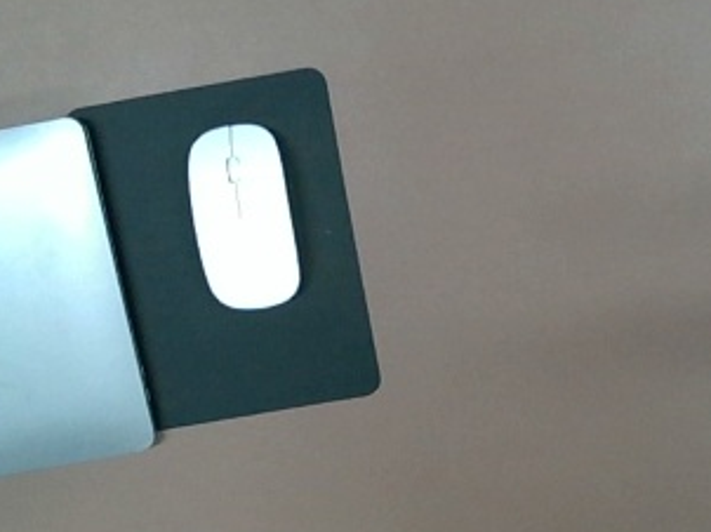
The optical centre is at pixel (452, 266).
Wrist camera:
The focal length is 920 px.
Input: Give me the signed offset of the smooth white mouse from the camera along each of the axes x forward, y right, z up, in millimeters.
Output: (558, -130, 49)
